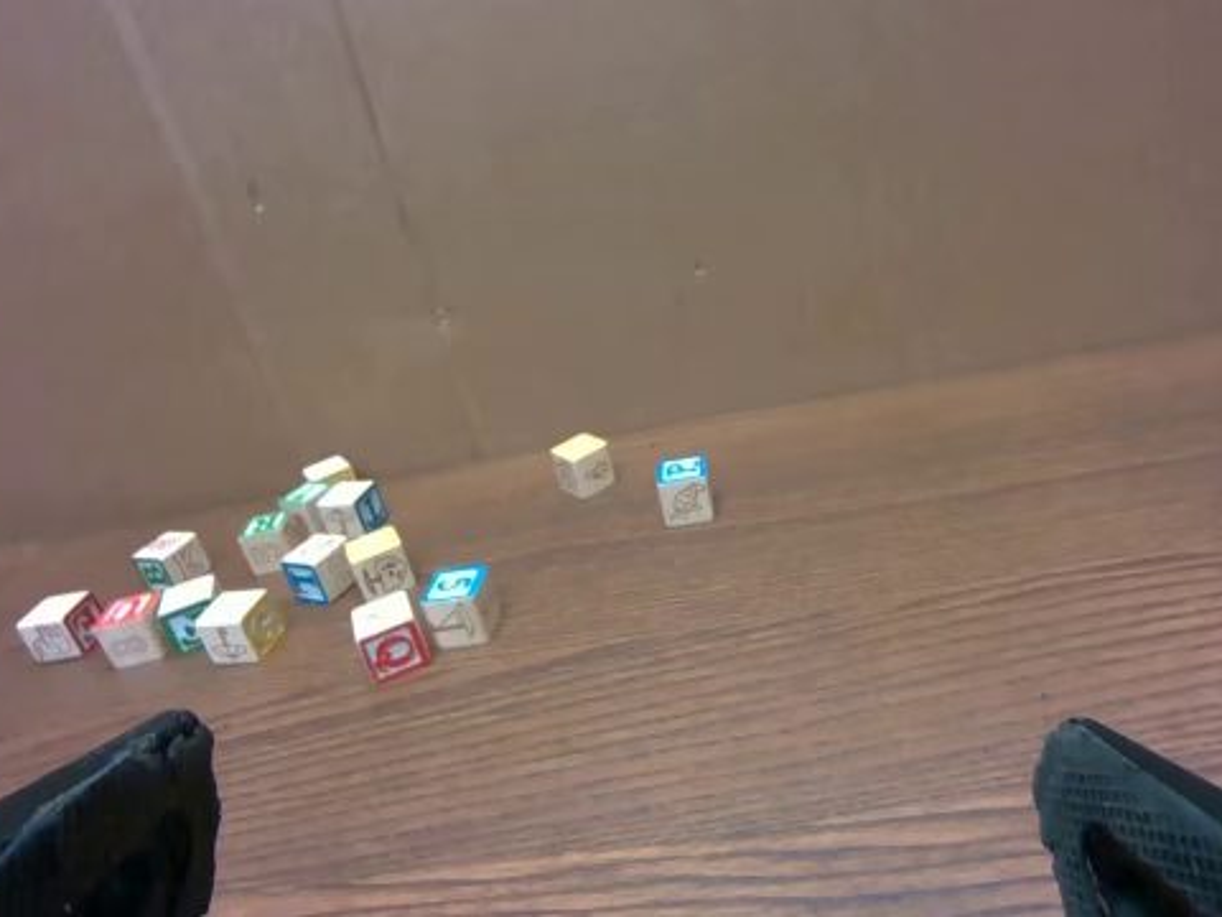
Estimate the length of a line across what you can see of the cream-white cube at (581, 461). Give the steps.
True span ≈ 4.0 cm
Endpoints: (573, 436), (593, 494)
Span in the image = √((593 − 573)² + (494 − 436)²) = 61 px
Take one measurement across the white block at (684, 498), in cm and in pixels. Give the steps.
True span ≈ 3.9 cm
Endpoints: (680, 457), (687, 522)
Span in the image = √((687 − 680)² + (522 − 457)²) = 65 px
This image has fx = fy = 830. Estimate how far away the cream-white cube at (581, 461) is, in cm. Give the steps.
Depth = focal length × true span ÷ span in the image = 830 × 4.0 ÷ 61 = 54.4 cm
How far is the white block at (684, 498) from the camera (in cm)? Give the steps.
Depth = focal length × true span ÷ span in the image = 830 × 3.9 ÷ 65 = 49.8 cm
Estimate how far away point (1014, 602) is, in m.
0.370
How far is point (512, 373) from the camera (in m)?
0.617
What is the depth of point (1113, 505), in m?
0.418
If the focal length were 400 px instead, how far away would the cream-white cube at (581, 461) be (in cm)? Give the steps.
Depth = focal length × true span ÷ span in the image = 400 × 4.0 ÷ 61 = 26.2 cm
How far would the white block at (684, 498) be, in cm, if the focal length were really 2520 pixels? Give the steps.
Depth = focal length × true span ÷ span in the image = 2520 × 3.9 ÷ 65 = 151.2 cm
